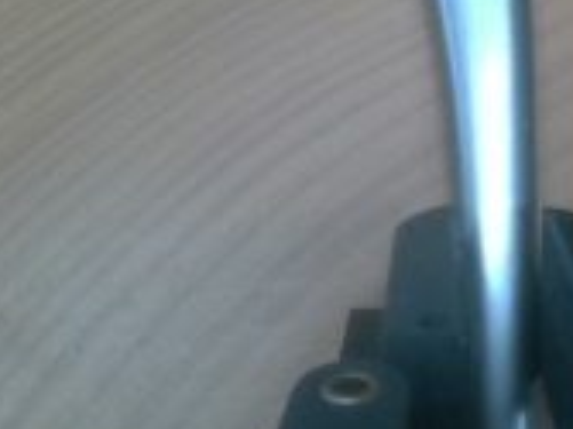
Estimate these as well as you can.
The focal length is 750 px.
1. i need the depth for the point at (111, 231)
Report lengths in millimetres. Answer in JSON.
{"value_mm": 118}
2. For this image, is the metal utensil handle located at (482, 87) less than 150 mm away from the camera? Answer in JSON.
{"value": true}
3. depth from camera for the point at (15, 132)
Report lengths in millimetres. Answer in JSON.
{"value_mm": 122}
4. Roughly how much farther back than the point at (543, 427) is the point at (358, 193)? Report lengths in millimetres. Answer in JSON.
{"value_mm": 26}
